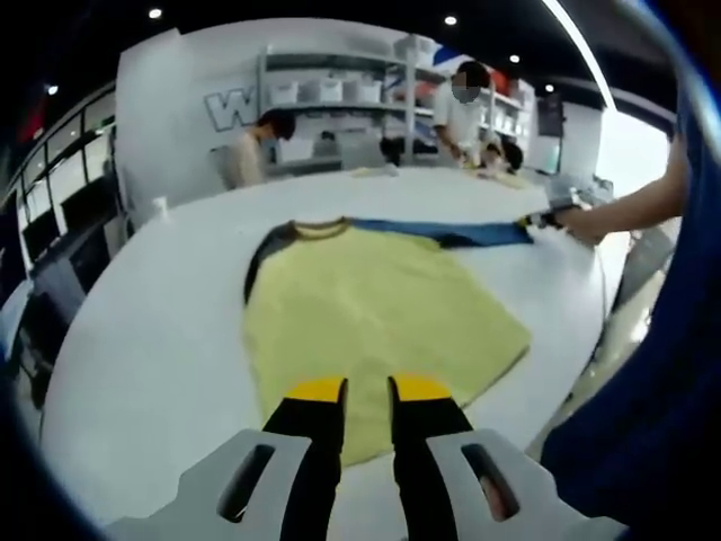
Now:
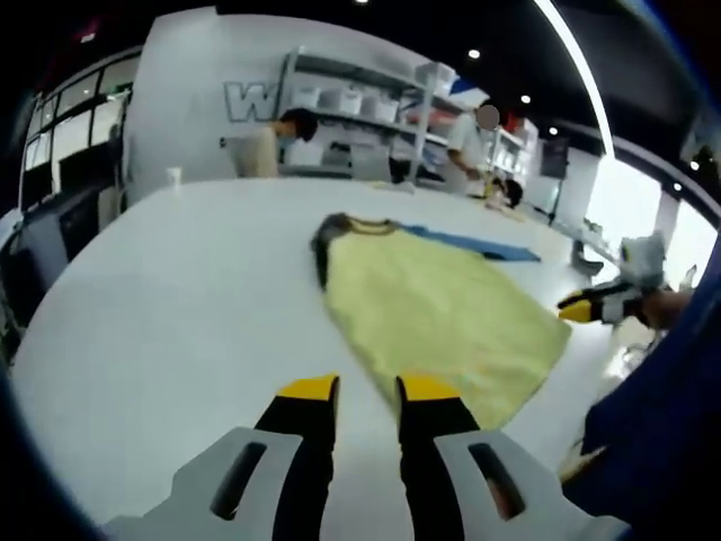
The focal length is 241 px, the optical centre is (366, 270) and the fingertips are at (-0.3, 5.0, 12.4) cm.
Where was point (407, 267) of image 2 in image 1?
[354, 271]
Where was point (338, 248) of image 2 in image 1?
[271, 265]
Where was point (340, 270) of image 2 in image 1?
[271, 289]
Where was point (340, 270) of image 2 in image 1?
[271, 289]
